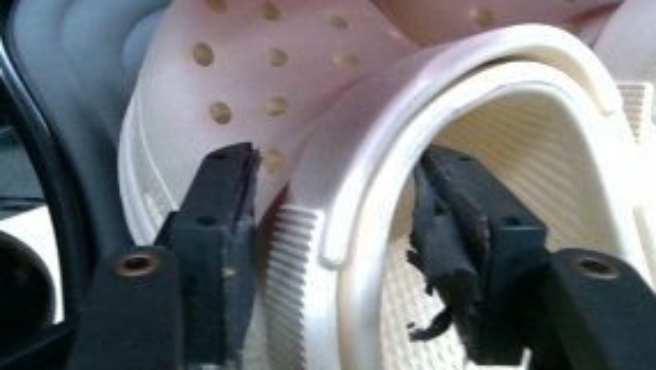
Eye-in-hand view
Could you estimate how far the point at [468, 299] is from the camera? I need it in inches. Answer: approximately 3.1 inches
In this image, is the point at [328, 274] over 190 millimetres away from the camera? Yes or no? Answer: no
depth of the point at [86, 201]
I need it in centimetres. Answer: approximately 18.4 centimetres
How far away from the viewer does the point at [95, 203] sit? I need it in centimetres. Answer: approximately 18.5 centimetres
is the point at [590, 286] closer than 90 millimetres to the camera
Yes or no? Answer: yes
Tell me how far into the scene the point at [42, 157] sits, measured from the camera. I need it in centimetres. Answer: approximately 18.8 centimetres
